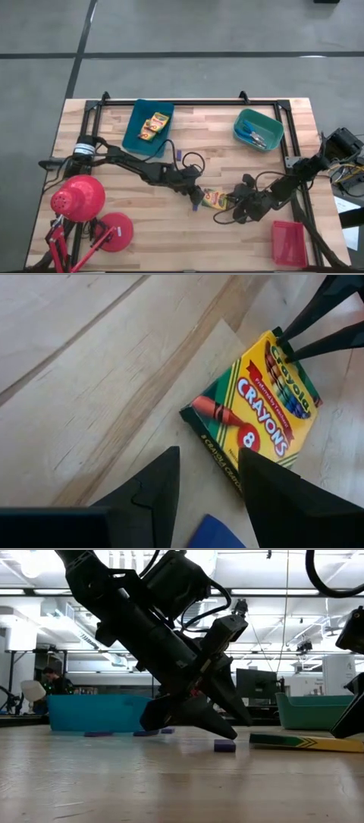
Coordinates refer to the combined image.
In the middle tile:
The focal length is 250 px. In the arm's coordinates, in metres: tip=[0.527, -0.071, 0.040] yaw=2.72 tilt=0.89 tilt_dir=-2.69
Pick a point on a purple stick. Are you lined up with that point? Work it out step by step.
Purple stick: at (215, 533)
Going straight down, the gripper lands at: (191, 459)
Error right in the picture ≈ 0.013 m
Error up in the picture ≈ -0.034 m
Picture right, in the arm's axes = (cos(yaw), sin(yaw)) = (cos(2.72), sin(2.72)) = (-0.912, 0.409)
Picture up, in the arm's axes = (-sin(yaw), cos(yaw)) = (-0.409, -0.912)
Move = error right × picture right + error up × picture up = 0.013 × (-0.912, 0.409) + (-0.034) × (-0.409, -0.912) = (0.002, 0.036) m
New position = tip + move = (0.527, -0.071) + (0.002, 0.036) = (0.529, -0.035) m
Distance to move = √(0.002² + 0.036²) = 0.036 m
Lined up (within 0.02 m)? 0.036 ≥ 0.02, so no
